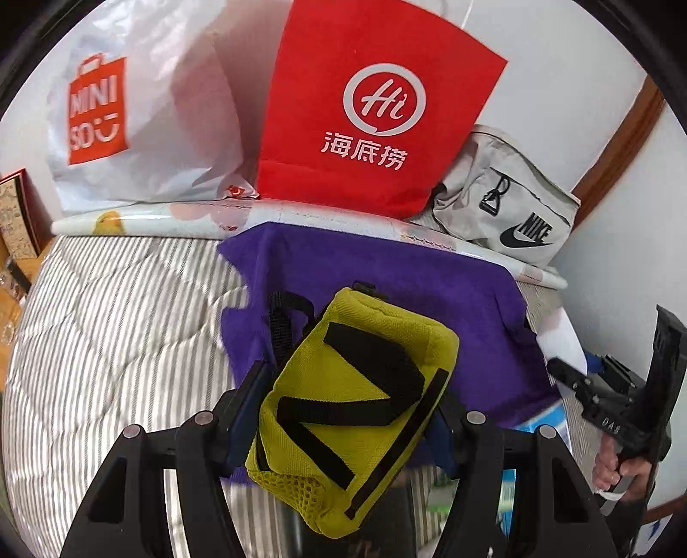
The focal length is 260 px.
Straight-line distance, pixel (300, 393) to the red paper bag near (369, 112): 260 mm.
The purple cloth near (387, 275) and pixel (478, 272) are 138 mm apart.
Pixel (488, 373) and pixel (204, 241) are 344 mm apart.
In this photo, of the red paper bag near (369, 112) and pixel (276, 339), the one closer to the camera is pixel (276, 339).
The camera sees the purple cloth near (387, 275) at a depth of 279 mm.
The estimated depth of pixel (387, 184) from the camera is 299 mm.
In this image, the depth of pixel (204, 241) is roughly 245 mm.
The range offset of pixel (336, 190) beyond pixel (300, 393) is 205 mm.
